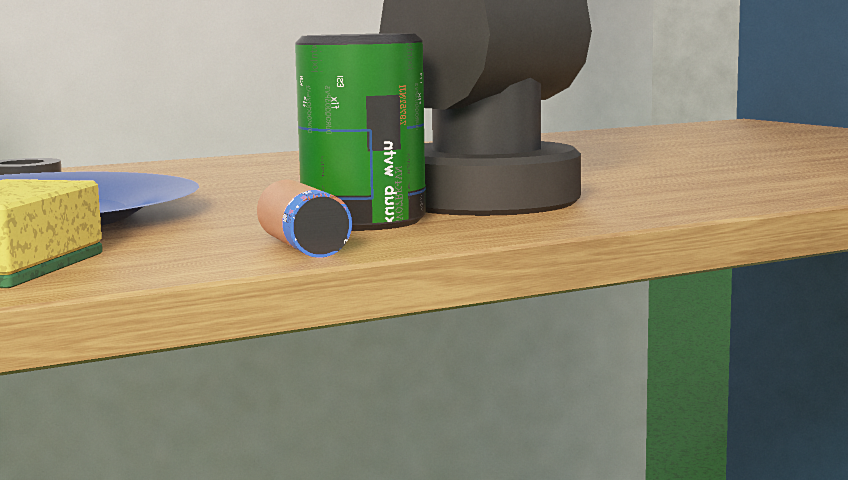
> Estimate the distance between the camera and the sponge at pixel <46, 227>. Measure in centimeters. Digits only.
57.8
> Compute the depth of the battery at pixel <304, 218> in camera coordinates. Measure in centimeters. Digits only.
60.2
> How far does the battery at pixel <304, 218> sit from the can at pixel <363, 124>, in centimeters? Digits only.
9.0
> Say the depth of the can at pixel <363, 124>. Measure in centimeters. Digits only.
67.0
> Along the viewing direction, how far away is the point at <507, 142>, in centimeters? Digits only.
74.4
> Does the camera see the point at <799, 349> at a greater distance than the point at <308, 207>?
Yes
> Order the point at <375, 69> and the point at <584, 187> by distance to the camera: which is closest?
point at <375, 69>
